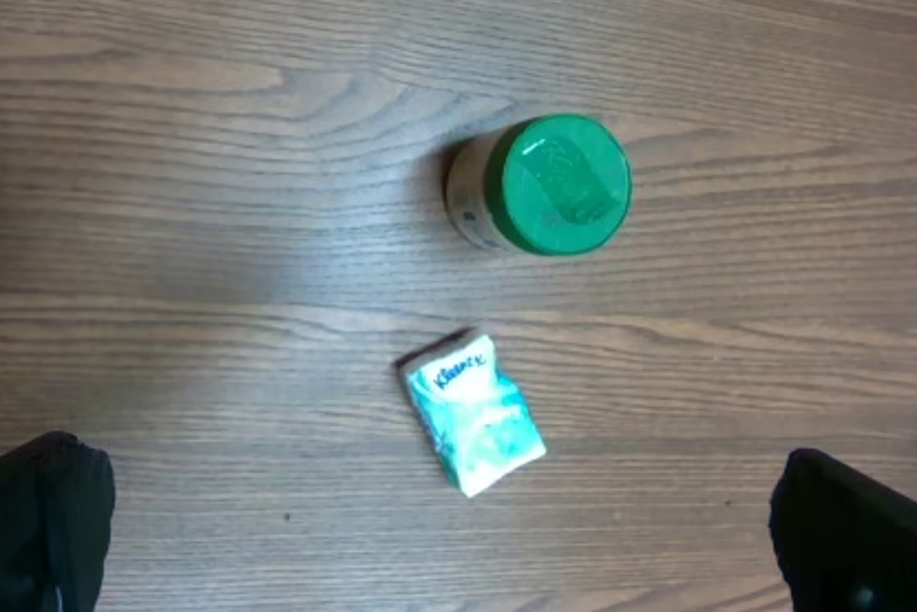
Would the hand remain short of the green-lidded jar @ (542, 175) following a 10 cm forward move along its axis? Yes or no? Yes.
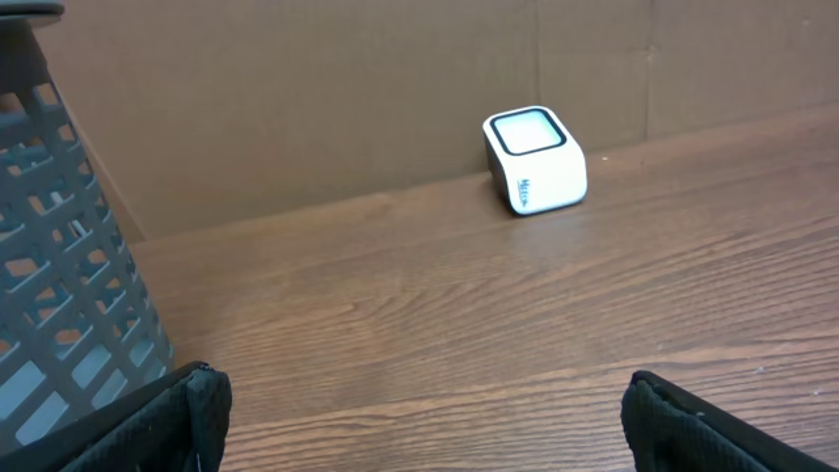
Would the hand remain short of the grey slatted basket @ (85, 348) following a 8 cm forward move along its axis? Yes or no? Yes.
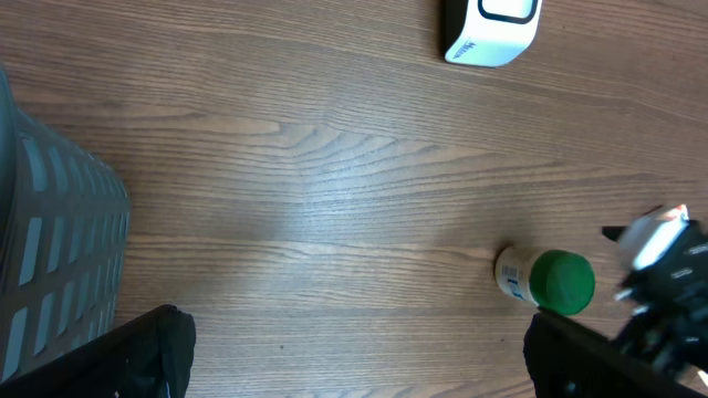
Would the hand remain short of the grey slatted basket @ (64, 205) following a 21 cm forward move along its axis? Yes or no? No.
